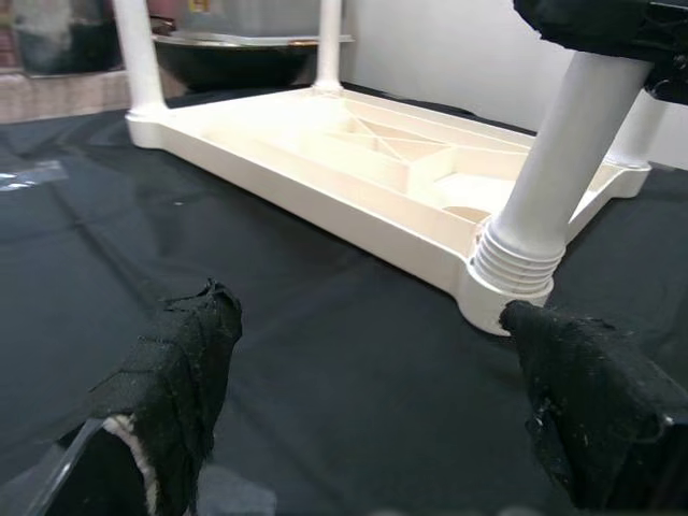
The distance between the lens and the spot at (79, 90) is 875 mm.
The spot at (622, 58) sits 194 mm from the camera.
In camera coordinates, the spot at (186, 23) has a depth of 837 mm.
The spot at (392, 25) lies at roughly 842 mm from the camera.
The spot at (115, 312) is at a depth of 274 mm.
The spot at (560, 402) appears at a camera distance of 81 mm.
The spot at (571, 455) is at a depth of 77 mm.
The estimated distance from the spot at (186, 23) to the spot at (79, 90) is 265 mm.
